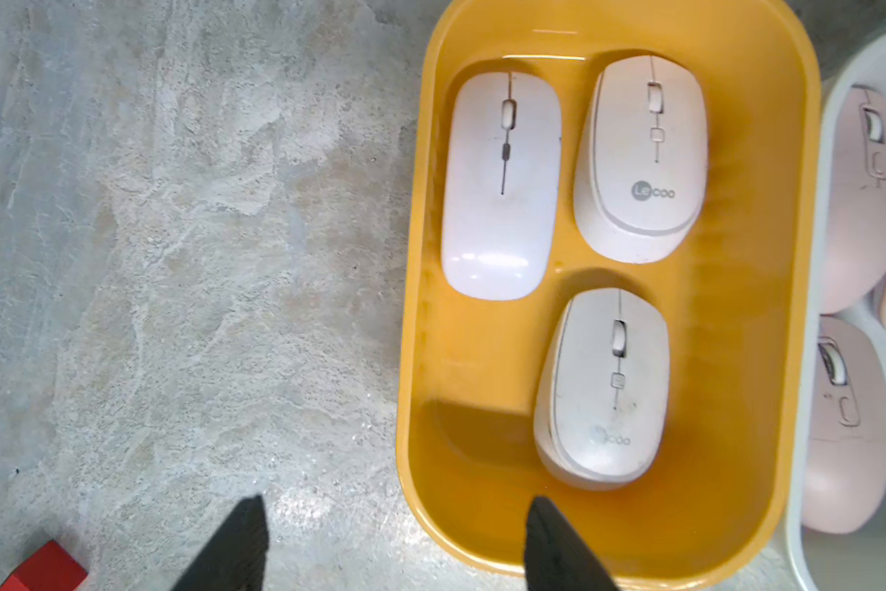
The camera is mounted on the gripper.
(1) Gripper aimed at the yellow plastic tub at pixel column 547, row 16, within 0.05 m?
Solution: No.
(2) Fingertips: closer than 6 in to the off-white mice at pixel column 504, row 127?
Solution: No.
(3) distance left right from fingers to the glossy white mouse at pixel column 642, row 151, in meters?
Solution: Close to 0.12 m right.
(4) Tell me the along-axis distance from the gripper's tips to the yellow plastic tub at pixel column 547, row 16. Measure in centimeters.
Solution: About 19 cm along the axis.
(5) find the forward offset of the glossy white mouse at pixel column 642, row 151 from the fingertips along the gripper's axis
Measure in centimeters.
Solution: 17 cm more.
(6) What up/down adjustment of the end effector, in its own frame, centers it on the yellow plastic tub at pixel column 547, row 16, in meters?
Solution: Shift 0.07 m up.
